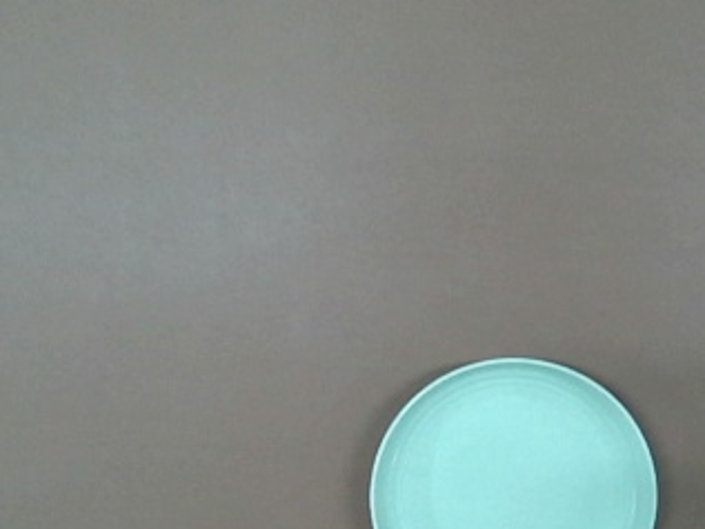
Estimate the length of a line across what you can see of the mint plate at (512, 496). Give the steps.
Actual size ≈ 20.2 cm
Opposite edges: (370, 497), (659, 497)
Size in the image = 659 - 370 = 289 px
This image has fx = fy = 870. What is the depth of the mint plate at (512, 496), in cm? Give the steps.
Depth = focal length × actual size / size in the image = 870 × 20.2 / 289 = 60.8 cm
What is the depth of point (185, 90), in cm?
59.6
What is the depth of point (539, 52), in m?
0.586
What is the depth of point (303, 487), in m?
0.632
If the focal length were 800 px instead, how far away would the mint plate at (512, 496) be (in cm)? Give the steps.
Depth = focal length × actual size / size in the image = 800 × 20.2 / 289 = 55.9 cm
